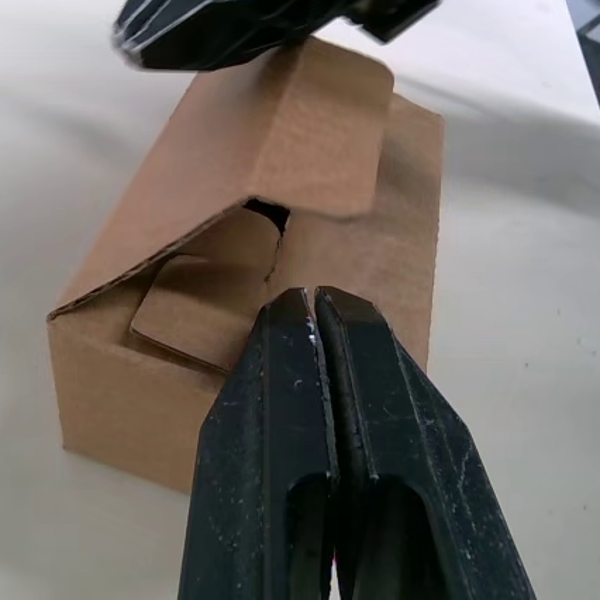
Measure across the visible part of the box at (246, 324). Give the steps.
True span ≈ 10.3 cm
Edges: (153, 479), (392, 83)
Apparent span = √((392 - 153)² + (479 - 83)²) = 463 px
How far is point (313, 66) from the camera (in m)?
0.115
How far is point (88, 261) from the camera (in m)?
0.103
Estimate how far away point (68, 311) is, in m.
0.096
